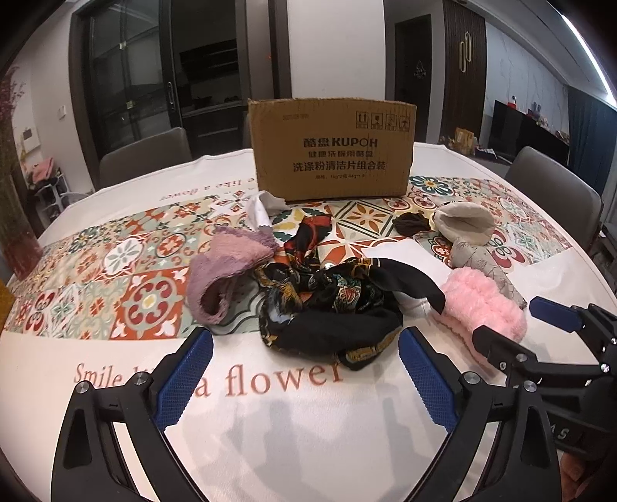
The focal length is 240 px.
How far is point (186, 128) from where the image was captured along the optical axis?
267.6 centimetres

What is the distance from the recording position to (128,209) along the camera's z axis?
0.41 m

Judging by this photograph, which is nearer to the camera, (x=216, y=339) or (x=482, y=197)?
(x=216, y=339)

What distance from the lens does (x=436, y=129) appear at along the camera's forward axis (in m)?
2.12

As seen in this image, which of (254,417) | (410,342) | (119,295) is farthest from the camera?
(119,295)

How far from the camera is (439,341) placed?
17.2 cm

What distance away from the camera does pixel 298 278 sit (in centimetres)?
20.0

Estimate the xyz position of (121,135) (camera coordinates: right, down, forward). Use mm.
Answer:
(-1343, -923, 1143)

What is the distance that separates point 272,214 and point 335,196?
3.92 inches

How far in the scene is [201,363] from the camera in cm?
9.7

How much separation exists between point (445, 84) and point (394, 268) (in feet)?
9.34

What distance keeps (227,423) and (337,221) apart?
263mm

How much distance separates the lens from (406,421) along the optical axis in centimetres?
12.8

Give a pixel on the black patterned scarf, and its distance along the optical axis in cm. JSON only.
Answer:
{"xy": [332, 305], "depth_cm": 17.0}

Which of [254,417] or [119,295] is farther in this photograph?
[119,295]

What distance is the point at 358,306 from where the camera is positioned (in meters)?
0.18

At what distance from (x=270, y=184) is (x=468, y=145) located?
259.6 cm

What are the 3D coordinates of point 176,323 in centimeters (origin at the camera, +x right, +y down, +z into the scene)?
(-12.3, 5.7, 19.7)

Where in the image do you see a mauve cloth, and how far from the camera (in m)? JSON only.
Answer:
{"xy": [224, 273], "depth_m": 0.181}
